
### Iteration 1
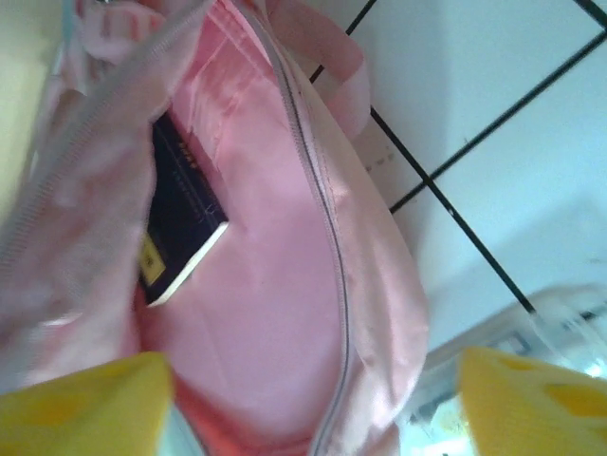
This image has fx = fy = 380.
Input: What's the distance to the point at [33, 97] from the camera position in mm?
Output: roughly 499 millimeters
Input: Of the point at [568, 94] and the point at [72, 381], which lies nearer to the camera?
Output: the point at [72, 381]

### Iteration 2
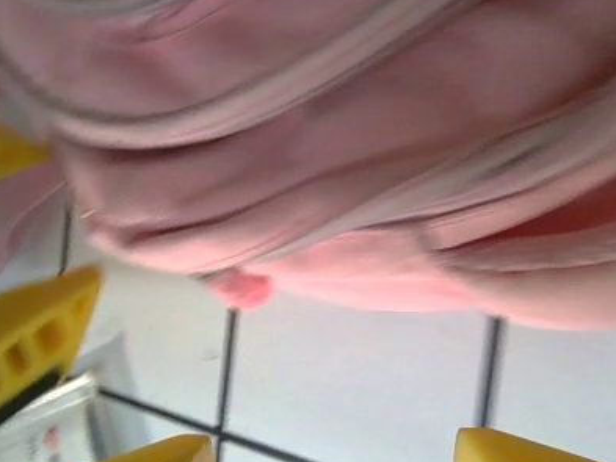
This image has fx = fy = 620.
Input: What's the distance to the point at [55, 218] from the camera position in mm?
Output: roughly 294 millimeters
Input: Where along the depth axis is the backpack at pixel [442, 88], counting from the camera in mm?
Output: roughly 141 millimeters
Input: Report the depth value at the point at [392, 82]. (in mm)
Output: roughly 146 millimeters

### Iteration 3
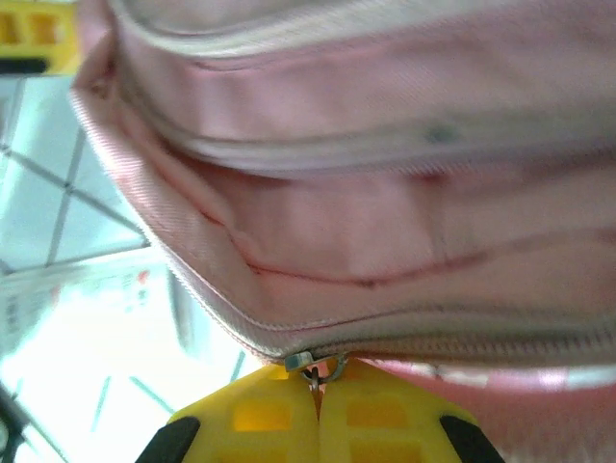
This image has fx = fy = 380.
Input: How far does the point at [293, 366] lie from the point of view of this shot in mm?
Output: roughly 80 millimeters
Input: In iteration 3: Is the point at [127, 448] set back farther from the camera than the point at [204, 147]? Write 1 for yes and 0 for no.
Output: 1
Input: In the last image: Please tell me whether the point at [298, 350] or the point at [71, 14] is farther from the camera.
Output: the point at [71, 14]
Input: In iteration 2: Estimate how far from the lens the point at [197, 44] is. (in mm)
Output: roughly 155 millimeters
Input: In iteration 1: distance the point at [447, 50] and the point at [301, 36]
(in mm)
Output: roughly 96 millimeters
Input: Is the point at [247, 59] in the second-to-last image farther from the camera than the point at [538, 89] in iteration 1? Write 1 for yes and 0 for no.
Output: 0
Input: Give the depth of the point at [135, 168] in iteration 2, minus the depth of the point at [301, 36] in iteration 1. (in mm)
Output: -81 millimeters
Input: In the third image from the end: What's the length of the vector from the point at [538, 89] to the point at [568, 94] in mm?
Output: roughly 13 millimeters
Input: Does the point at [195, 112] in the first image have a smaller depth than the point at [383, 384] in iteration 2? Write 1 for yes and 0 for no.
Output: 0
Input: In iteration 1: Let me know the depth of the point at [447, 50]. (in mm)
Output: roughly 196 millimeters
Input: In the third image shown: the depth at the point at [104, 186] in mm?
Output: roughly 282 millimeters
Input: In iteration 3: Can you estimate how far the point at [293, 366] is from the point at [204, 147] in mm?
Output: roughly 82 millimeters
